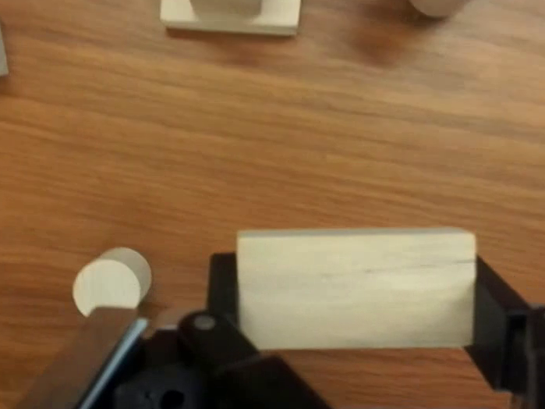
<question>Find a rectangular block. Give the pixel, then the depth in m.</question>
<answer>x=357, y=289, 0.147 m</answer>
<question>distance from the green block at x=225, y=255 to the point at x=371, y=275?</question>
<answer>no green block in this image</answer>
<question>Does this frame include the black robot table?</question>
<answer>no</answer>
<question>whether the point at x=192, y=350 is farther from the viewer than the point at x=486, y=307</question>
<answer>no</answer>
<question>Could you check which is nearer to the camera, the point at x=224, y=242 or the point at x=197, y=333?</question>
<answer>the point at x=197, y=333</answer>
